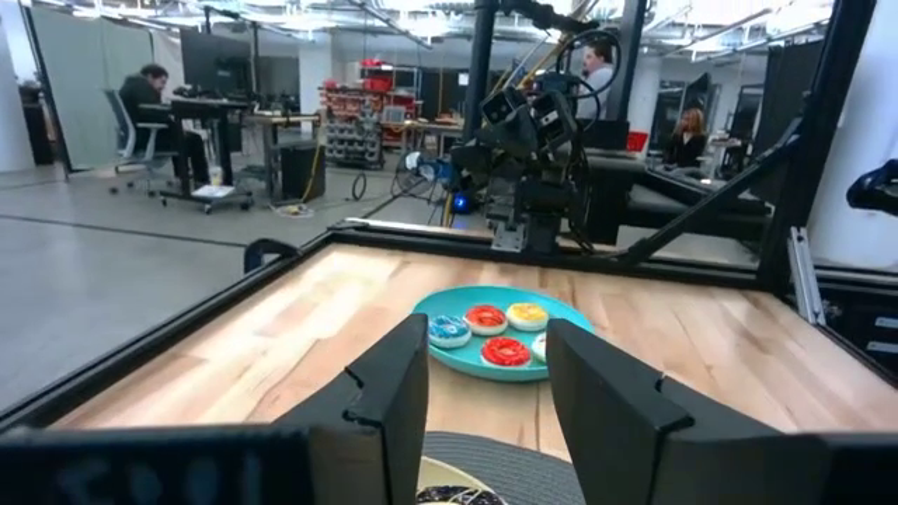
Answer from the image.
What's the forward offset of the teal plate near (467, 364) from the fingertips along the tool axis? Around 9.7 in to go.
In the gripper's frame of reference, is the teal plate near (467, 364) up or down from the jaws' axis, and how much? Moving 6.6 in down aligns it.
